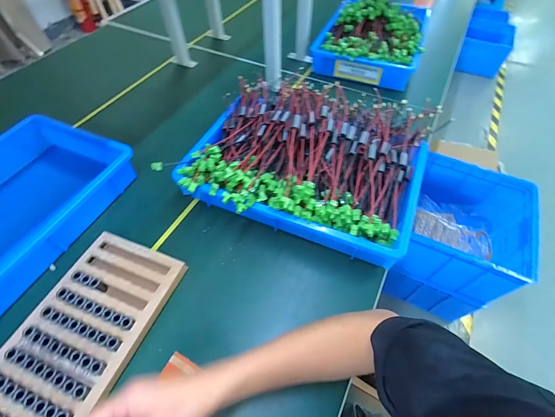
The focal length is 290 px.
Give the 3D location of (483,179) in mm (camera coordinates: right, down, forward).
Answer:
(694, -96, 971)

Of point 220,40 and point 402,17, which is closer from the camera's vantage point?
point 402,17

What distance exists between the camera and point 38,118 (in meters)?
0.643

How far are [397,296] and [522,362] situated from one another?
50.3 centimetres

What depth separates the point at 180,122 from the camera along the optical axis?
749mm

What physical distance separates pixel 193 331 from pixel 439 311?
966mm

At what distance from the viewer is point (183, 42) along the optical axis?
2.785 ft

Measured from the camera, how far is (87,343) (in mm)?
415

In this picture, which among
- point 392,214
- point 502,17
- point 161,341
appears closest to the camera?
point 161,341

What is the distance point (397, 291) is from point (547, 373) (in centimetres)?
55.9

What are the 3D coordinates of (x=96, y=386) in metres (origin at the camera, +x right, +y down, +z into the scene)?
(-0.244, 0.239, 0.389)

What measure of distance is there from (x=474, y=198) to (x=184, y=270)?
103.2cm

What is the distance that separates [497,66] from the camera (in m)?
1.667

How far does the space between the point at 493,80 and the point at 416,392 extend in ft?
6.503

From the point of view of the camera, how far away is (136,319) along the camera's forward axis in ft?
1.438

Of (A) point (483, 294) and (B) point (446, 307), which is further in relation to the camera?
(B) point (446, 307)

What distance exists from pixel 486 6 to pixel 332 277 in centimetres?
249.9

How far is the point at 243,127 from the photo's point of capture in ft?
1.948

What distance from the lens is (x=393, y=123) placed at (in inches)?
22.57

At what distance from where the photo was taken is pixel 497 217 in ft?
3.192

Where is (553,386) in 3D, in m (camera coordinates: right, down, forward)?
(0.965, 0.621, 1.006)

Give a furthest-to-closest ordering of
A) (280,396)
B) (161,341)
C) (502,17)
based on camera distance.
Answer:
(502,17), (161,341), (280,396)

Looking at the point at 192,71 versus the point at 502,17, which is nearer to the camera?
the point at 192,71
